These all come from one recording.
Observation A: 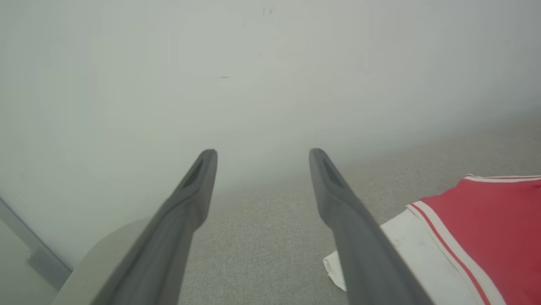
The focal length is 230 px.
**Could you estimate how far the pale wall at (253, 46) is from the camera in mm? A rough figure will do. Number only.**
419

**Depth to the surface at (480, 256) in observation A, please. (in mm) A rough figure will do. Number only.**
207

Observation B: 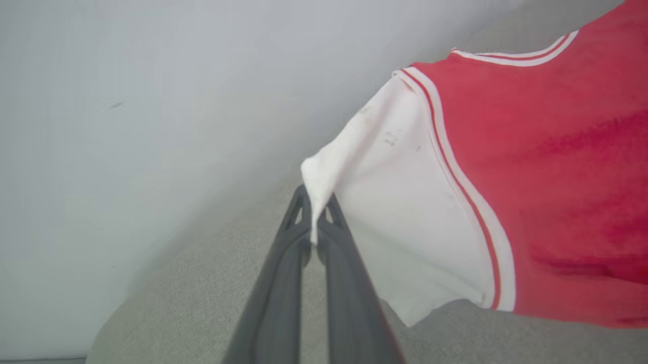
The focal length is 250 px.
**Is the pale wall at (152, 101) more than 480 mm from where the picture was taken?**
no

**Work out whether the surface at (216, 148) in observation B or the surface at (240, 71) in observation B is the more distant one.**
surface at (216, 148) in observation B

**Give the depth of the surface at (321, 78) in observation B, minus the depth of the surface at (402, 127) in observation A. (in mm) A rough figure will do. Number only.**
-109

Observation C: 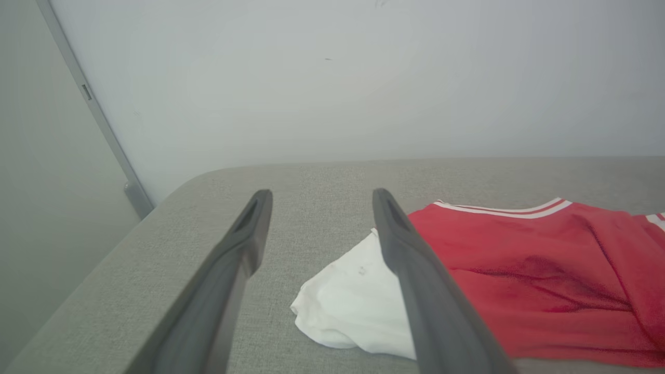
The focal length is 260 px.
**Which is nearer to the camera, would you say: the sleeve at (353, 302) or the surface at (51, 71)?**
sleeve at (353, 302)

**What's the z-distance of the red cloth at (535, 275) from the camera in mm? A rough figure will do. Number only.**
202

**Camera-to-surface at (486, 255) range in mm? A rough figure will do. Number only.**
215

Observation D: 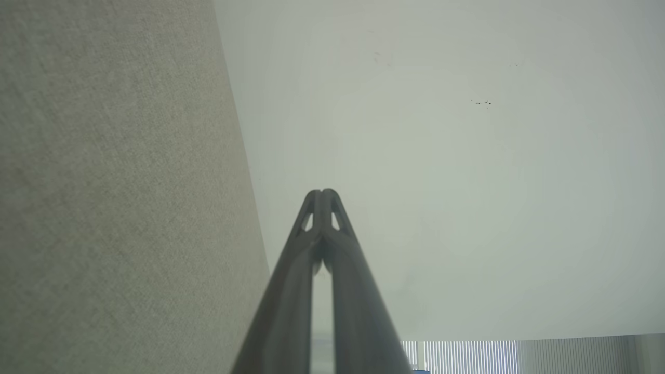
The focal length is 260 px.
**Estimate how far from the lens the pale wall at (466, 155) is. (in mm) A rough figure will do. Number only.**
615

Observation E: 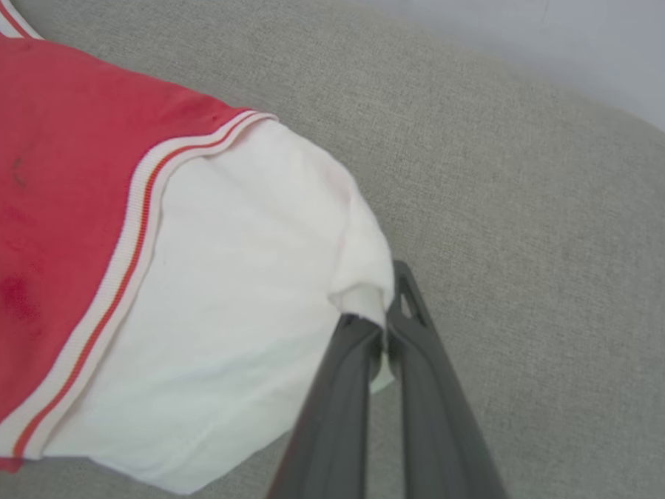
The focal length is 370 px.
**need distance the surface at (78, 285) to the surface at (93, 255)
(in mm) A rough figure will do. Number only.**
14

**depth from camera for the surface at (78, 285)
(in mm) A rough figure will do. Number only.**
173

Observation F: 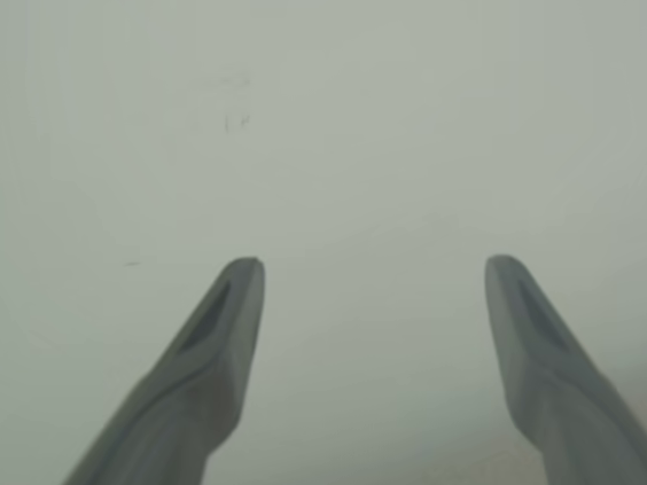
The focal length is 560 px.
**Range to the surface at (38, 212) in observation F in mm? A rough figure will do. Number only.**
453

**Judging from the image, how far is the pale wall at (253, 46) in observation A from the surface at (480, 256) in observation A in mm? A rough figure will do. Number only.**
424

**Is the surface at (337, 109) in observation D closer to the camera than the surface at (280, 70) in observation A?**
no

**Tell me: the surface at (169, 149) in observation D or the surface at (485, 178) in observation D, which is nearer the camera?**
surface at (169, 149) in observation D

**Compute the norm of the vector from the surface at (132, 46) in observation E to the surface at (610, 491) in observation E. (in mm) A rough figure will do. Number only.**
381

